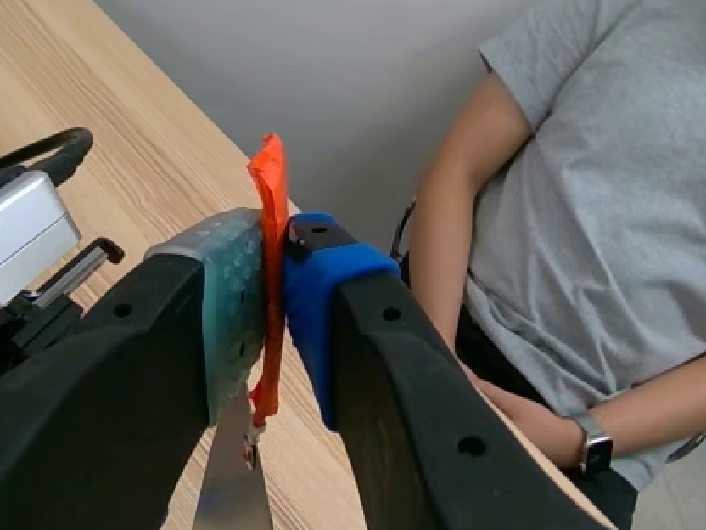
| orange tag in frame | YES. |
